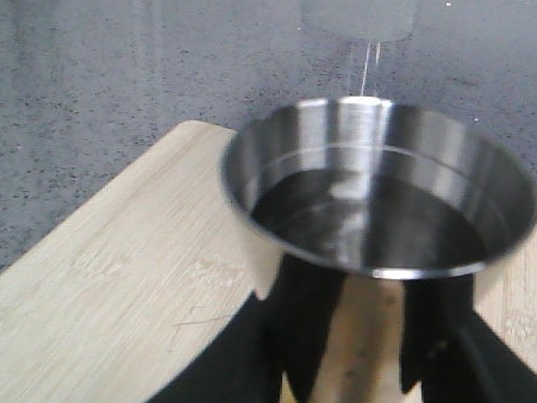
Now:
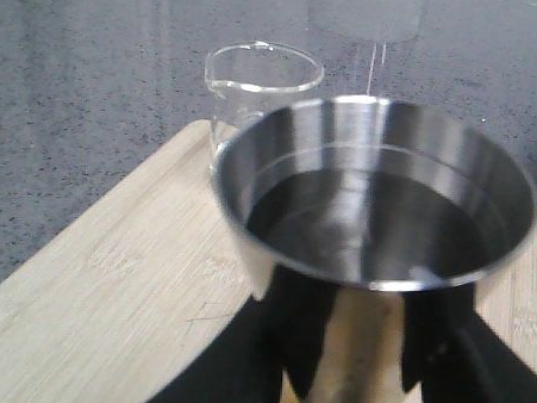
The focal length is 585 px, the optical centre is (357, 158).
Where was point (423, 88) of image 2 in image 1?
[416, 88]
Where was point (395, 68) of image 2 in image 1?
[388, 67]
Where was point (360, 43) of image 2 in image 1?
[353, 42]
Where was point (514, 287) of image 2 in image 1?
[507, 289]
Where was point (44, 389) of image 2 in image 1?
[28, 396]
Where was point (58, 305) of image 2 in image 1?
[43, 310]
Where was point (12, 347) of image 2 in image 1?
out of view
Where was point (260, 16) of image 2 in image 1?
[252, 15]
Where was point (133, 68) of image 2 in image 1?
[123, 68]
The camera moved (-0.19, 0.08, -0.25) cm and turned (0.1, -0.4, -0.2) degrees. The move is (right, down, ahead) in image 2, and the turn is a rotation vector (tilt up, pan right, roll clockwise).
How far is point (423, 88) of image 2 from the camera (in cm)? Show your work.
Match in image 1: (416, 88)
Lens distortion: small
With the camera's turn undone = (416, 88) rotated by (-0.1, 0.4, 0.2) degrees = (420, 89)
Parallax in x = 420 - 423 = -3 px, too small to triangulate
Estimated depth ≈ 43.8 cm
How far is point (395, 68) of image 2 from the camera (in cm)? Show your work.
Match in image 1: (388, 67)
Lens distortion: small
With the camera's turn undone = (388, 67) rotated by (-0.1, 0.4, 0.2) degrees = (392, 68)
Parallax in x = 392 - 395 = -3 px, too small to triangulate
Estimated depth ≈ 46.3 cm
